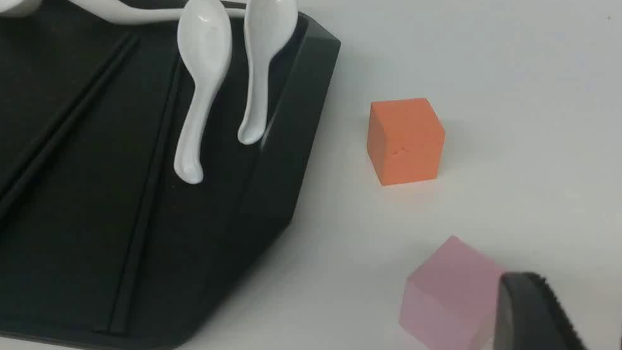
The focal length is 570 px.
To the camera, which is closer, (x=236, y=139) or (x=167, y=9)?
(x=236, y=139)

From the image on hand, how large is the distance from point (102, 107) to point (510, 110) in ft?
0.90

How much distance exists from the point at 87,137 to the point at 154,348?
6.38 inches

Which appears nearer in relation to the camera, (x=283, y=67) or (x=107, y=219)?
(x=107, y=219)

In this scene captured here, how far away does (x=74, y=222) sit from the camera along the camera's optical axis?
0.31m

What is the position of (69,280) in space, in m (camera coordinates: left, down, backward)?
(0.113, 0.050, -0.280)

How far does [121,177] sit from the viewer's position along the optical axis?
0.33 m

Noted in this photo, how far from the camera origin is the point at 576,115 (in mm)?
393

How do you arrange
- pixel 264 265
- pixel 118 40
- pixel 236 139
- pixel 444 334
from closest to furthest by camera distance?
pixel 444 334
pixel 264 265
pixel 236 139
pixel 118 40

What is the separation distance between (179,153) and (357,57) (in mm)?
173

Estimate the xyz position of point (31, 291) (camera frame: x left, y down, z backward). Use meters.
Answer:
(0.129, 0.054, -0.276)

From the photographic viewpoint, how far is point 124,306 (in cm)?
27.0

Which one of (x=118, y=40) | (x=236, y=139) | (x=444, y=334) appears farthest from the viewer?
(x=118, y=40)

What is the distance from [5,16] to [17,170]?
165mm

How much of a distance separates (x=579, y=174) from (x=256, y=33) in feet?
0.80

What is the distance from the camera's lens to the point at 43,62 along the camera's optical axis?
412 millimetres

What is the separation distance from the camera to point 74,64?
41.3cm

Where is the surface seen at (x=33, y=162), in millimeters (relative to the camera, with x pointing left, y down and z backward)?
(157, -7, -340)

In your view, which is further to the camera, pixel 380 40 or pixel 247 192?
pixel 380 40

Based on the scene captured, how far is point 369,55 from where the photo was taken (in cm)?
44.5

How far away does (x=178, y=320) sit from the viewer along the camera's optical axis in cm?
26.6

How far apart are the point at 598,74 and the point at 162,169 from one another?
1.095 feet

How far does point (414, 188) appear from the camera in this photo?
334mm
